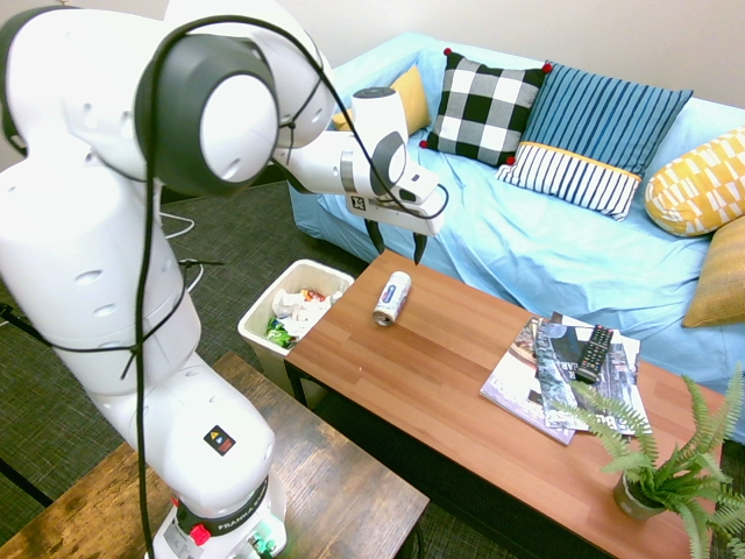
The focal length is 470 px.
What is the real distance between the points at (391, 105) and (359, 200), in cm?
22.5
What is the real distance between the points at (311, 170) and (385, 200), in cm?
17.5
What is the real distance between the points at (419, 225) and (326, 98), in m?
0.403
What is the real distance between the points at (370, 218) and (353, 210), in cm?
3.8
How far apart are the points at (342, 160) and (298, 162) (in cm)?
6.6
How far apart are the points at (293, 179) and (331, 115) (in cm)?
24.0
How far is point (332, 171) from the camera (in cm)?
69.7
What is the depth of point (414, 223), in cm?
85.0
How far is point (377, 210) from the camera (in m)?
0.883
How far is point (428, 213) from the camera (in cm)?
80.7
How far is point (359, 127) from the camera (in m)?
0.694
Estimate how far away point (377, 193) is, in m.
0.709
